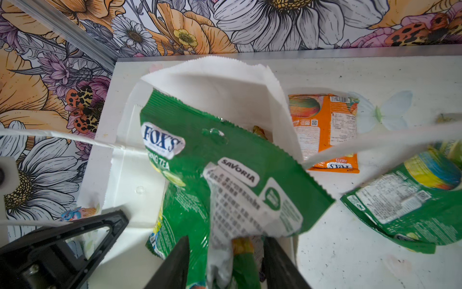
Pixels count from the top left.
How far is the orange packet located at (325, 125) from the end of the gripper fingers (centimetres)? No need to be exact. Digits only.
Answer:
30
